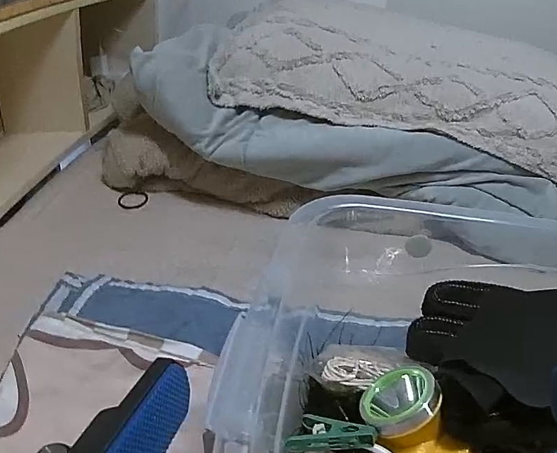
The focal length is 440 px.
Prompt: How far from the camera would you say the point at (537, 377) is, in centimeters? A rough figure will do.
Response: 21 cm

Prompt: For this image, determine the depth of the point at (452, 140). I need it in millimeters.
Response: 570 mm

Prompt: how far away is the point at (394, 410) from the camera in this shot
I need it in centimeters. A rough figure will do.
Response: 23 cm

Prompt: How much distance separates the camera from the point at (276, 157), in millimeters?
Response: 591 mm

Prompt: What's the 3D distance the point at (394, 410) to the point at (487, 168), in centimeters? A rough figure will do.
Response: 46 cm

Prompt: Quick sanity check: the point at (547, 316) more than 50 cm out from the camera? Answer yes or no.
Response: no

